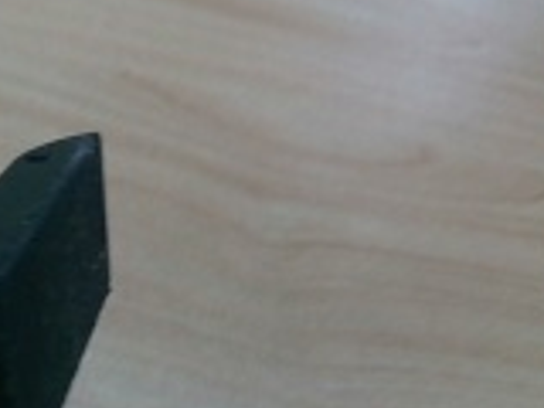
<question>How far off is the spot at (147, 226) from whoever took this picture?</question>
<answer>18.9 cm</answer>
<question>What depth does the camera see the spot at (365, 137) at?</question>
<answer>22.8 cm</answer>
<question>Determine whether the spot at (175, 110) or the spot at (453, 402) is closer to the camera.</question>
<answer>the spot at (453, 402)</answer>
